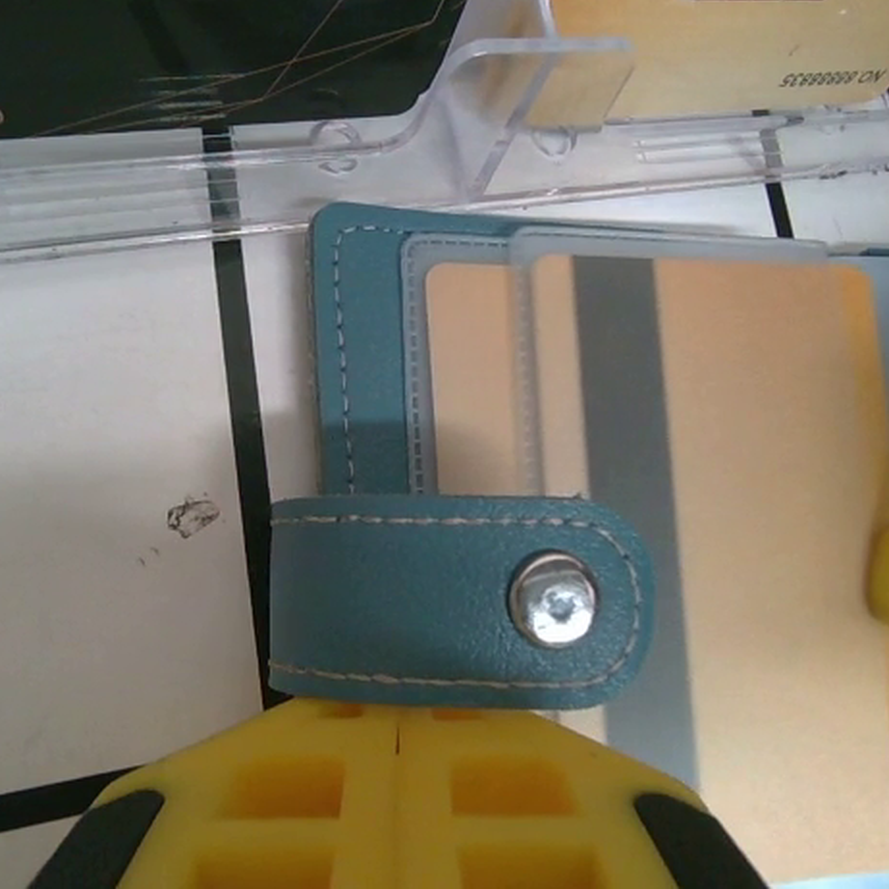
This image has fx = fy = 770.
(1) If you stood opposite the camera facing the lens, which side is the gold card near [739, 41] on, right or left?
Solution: left
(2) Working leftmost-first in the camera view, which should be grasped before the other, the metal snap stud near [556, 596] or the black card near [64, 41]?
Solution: the black card
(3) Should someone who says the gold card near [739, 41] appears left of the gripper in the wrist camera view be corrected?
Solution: yes
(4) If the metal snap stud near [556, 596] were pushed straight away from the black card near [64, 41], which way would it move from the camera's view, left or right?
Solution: right
